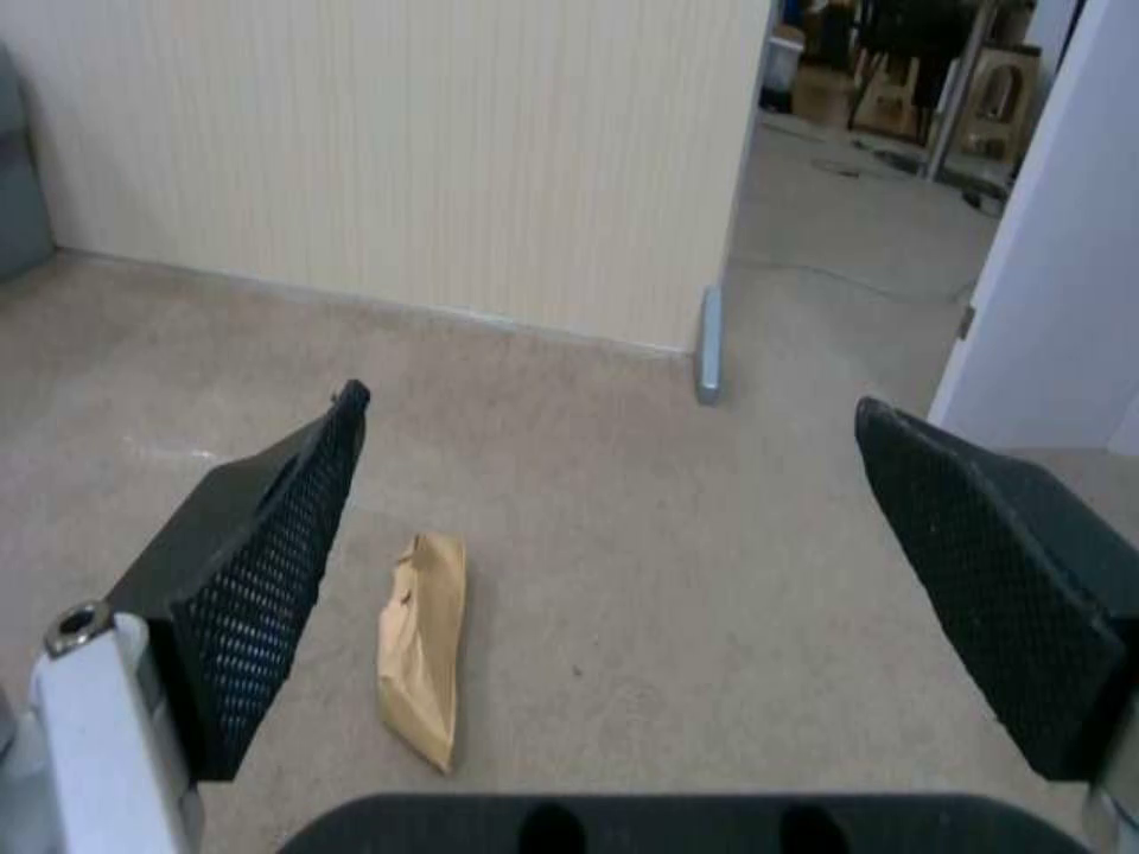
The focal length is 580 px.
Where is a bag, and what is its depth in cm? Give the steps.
Location: (422, 645)
Endpoints: (377, 647), (460, 654)
Size in the image = √((460 − 377)² + (654 − 647)²) = 83 px
Real size ≈ 7.7 cm
Depth = focal length × real size ÷ size in the image = 580 × 7.7 ÷ 83 = 53.8 cm
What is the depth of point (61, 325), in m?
0.911
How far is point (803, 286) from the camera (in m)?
1.512
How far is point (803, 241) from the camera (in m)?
1.791
